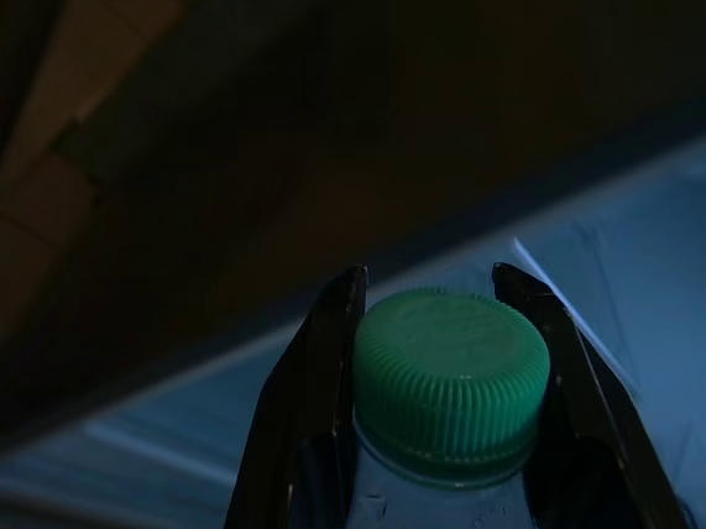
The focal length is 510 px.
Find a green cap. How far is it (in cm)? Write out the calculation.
Position in the image: (451, 366)
Endpoints: (434, 482), (460, 295)
Size in the image = √((460 - 434)² + (482 - 295)²) = 189 px
Actual size ≈ 2.6 cm
Distance = focal length · actual size / size in the image = 510 · 2.6 / 189 = 7.0 cm
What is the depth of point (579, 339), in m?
0.08
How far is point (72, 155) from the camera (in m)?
0.86
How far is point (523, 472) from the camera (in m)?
0.07
